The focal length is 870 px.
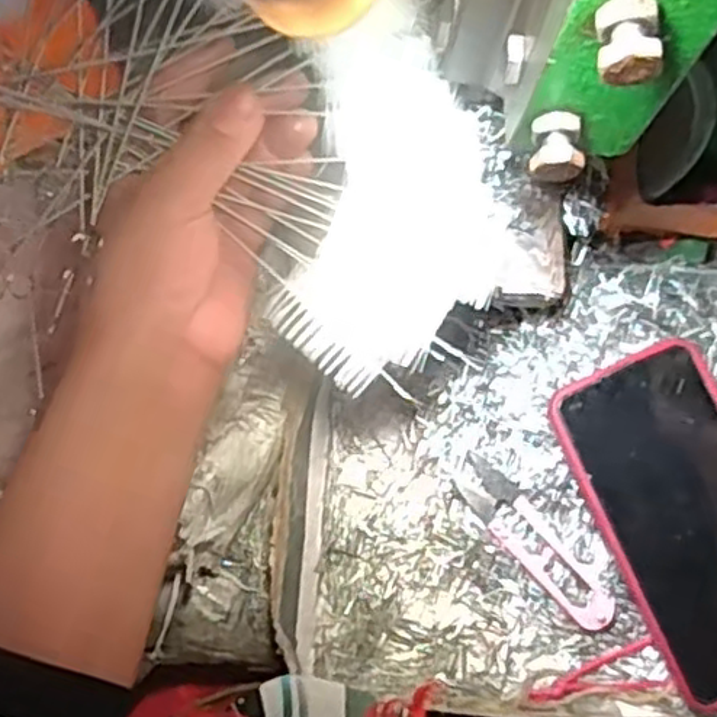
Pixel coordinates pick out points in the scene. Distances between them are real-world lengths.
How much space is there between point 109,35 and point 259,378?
6.65 inches

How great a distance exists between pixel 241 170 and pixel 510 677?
26.1 cm

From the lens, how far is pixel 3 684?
0.947 feet

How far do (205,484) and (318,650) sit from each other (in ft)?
0.319

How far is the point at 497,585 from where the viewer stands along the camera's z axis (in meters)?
0.413

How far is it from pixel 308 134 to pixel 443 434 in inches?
6.38

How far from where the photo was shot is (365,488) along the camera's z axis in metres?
0.421

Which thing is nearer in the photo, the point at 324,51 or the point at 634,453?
the point at 324,51

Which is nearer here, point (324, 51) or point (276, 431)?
point (324, 51)

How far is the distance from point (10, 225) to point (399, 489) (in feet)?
0.787

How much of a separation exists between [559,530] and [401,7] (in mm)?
245

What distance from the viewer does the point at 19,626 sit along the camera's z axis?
29.5 cm

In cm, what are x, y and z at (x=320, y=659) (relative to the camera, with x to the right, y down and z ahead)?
(-1.8, 14.1, 40.3)

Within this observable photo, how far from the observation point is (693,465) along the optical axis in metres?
0.399

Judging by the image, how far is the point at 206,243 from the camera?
314 millimetres

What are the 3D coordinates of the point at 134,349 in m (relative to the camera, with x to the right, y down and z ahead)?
(-0.079, -0.003, 0.302)

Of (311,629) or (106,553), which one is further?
(311,629)

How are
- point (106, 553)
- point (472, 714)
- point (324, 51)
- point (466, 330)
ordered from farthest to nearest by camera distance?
point (466, 330) > point (472, 714) > point (324, 51) > point (106, 553)

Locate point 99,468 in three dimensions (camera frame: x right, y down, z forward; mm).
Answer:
(-90, 38, 299)

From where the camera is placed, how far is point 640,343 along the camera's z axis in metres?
0.416

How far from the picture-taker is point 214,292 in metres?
0.332

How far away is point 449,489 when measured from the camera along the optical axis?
1.377 ft

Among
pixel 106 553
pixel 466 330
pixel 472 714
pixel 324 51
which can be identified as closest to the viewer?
pixel 106 553
